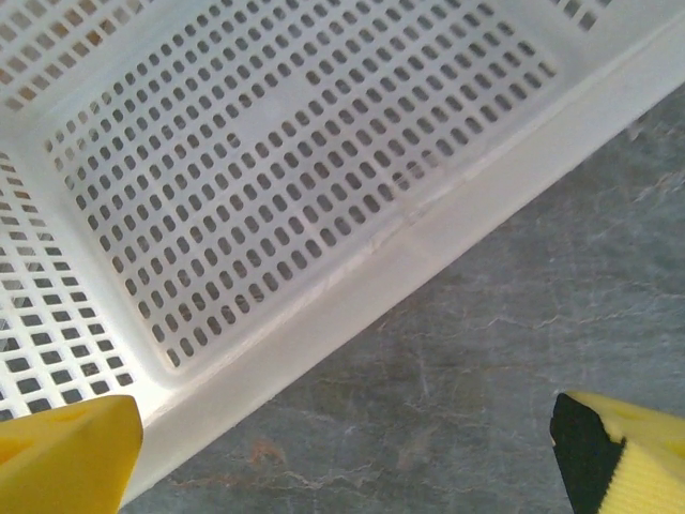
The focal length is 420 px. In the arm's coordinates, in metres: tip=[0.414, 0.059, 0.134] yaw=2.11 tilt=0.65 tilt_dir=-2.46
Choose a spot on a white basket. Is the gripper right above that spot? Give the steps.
White basket: at (233, 177)
Where the gripper would land: (372, 372)
Offset right in the picture ≈ -0.076 m
Offset up in the picture ≈ 0.108 m
Picture right, in the arm's axes = (cos(yaw), sin(yaw)) = (cos(2.11), sin(2.11)) = (-0.513, 0.858)
Picture up, in the arm's axes = (-sin(yaw), cos(yaw)) = (-0.858, -0.513)
Move = offset right × picture right + offset up × picture up = -0.076 × (-0.513, 0.858) + 0.108 × (-0.858, -0.513) = (-0.054, -0.121) m
New position = tip + move = (0.414, 0.059) + (-0.054, -0.121) = (0.360, -0.062) m
Length of the move = √((-0.054)² + (-0.121)²) = 0.133 m
Lined up (within 0.02 m)? 0.133 ≥ 0.02, so no
